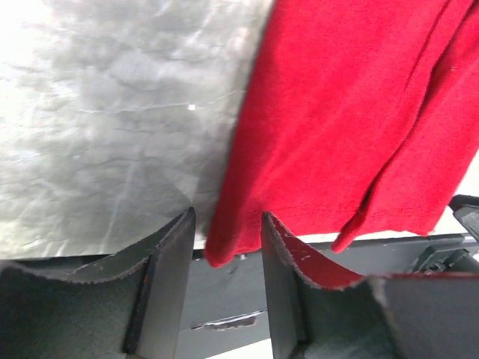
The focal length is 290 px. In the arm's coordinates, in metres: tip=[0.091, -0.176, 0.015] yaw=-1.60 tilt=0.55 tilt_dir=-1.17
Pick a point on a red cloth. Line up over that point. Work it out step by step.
Red cloth: pixel (356, 142)
Where the gripper would land: (224, 213)
Gap right in the image: about 0.087 m
Gap up in the image: about 0.018 m
Image right, in the arm's axes = (cos(yaw), sin(yaw)) = (cos(-1.60), sin(-1.60)) = (-0.029, -1.000)
Image up, in the arm's axes = (-sin(yaw), cos(yaw)) = (1.000, -0.029)
Move = gap right * image right + gap up * image up = 0.087 * (-0.029, -1.000) + 0.018 * (1.000, -0.029) = (0.015, -0.088) m
Target = tip + move = (0.091, -0.176) + (0.015, -0.088) = (0.106, -0.264) m
Distance to move = sqrt(0.015^2 + (-0.088)^2) = 0.089 m
Already lined up (within 0.02 m)? 0.089 >= 0.02, so no
